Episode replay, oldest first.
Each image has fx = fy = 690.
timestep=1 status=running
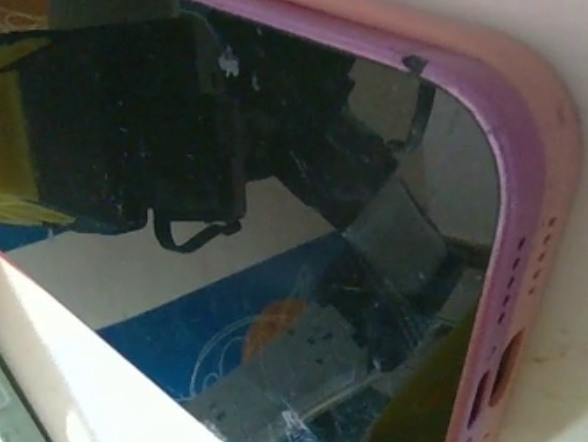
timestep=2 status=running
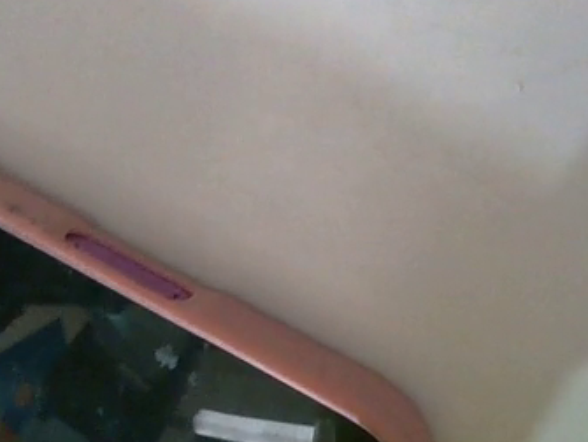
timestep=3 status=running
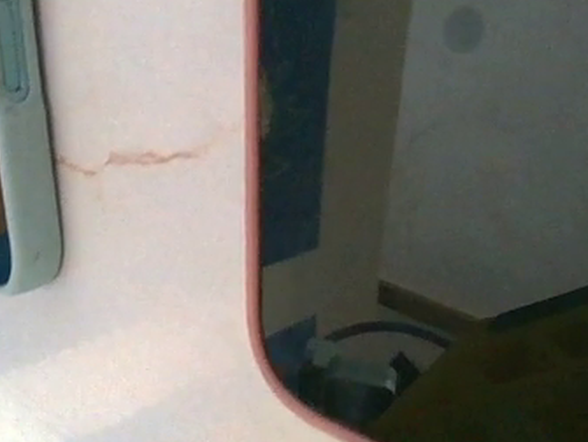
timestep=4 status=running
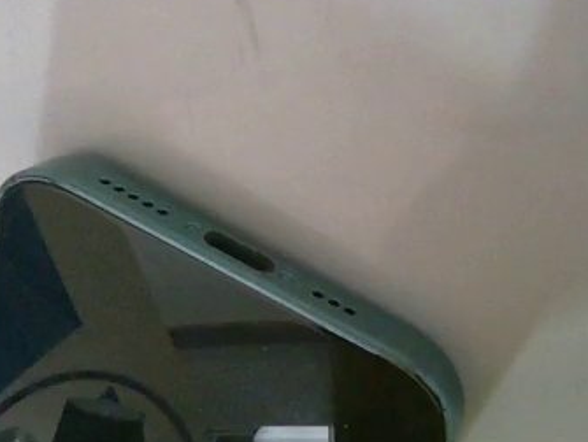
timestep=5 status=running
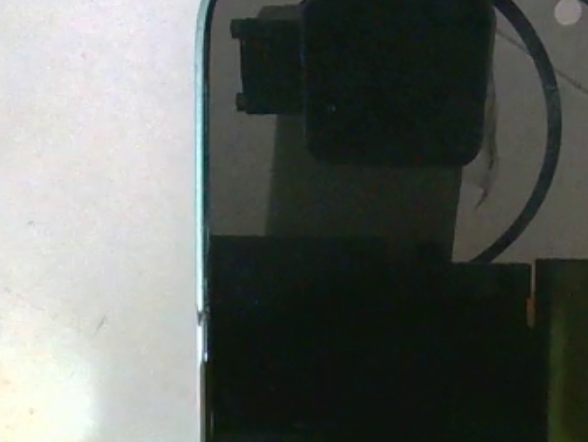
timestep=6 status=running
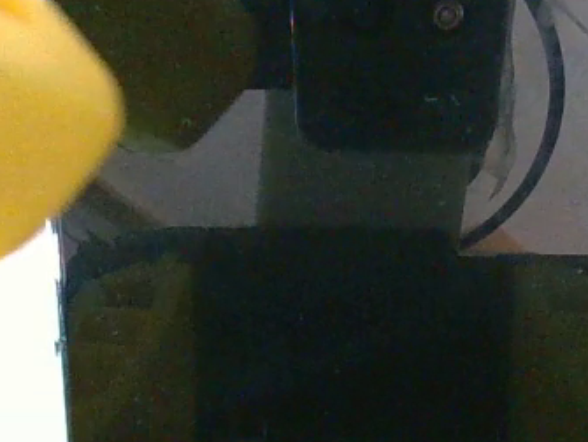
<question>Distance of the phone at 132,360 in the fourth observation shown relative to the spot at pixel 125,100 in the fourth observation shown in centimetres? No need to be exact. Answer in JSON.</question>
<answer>{"value_cm": 4}</answer>
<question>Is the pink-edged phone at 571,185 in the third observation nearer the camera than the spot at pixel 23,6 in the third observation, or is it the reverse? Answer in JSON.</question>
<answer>{"value": "pink-edged phone at 571,185 in the third observation"}</answer>
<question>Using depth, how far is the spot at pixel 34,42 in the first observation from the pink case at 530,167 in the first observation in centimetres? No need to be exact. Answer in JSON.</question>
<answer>{"value_cm": 9}</answer>
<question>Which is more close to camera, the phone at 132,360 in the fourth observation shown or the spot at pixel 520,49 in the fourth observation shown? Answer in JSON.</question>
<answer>{"value": "spot at pixel 520,49 in the fourth observation shown"}</answer>
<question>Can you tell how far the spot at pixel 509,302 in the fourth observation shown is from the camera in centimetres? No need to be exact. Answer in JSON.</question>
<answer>{"value_cm": 8}</answer>
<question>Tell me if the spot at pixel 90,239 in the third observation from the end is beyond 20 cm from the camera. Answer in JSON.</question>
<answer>{"value": false}</answer>
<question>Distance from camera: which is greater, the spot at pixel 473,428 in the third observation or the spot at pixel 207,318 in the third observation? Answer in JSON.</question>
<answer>{"value": "spot at pixel 207,318 in the third observation"}</answer>
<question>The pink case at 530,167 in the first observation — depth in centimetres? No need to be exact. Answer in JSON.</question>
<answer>{"value_cm": 7}</answer>
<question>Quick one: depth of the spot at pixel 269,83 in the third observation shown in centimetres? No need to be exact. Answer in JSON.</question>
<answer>{"value_cm": 9}</answer>
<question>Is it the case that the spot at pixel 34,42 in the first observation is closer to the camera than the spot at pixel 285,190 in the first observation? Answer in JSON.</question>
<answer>{"value": false}</answer>
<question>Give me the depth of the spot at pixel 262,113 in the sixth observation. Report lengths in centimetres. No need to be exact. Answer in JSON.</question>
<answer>{"value_cm": 8}</answer>
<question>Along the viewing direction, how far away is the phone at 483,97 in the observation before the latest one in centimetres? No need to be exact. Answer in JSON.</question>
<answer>{"value_cm": 9}</answer>
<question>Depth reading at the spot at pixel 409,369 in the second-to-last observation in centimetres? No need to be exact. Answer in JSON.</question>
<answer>{"value_cm": 9}</answer>
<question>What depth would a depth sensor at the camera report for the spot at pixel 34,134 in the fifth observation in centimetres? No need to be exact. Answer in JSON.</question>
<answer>{"value_cm": 10}</answer>
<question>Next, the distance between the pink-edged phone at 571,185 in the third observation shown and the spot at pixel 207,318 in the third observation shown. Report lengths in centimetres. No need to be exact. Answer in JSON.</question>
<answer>{"value_cm": 7}</answer>
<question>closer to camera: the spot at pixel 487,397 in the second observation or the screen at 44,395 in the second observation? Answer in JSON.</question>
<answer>{"value": "spot at pixel 487,397 in the second observation"}</answer>
